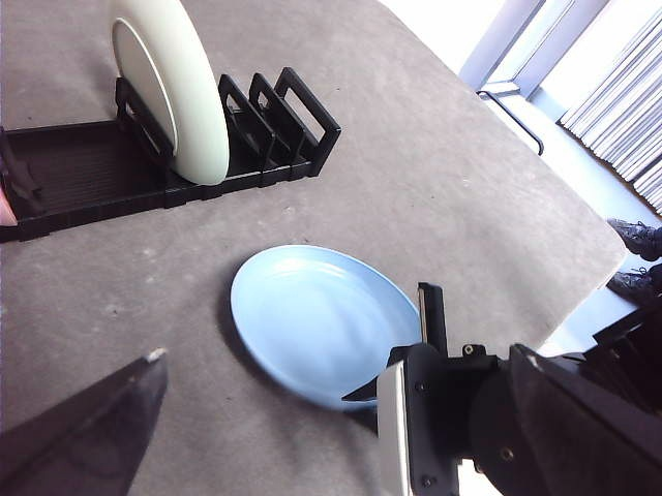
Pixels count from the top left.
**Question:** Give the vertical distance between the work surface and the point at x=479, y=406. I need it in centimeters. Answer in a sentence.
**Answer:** Its height is 20.1 centimeters.

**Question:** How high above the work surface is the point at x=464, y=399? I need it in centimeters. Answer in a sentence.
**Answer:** It's 18.6 centimeters up.

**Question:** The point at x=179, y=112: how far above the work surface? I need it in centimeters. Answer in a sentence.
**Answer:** It's 13.2 centimeters up.

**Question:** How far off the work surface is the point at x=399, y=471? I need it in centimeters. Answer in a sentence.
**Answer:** It's 16.6 centimeters up.

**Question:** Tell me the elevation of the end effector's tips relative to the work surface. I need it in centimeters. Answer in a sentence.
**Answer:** I'd estimate 28.1 centimeters.

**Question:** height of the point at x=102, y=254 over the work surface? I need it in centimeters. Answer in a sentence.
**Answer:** It's 0.0 centimeters up.

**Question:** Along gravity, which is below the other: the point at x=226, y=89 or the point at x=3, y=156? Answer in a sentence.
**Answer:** It's the point at x=3, y=156.

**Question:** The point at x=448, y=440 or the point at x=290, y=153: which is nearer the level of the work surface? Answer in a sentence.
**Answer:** It's the point at x=290, y=153.

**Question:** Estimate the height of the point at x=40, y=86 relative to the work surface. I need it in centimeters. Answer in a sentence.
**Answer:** Its height is 0.0 centimeters.

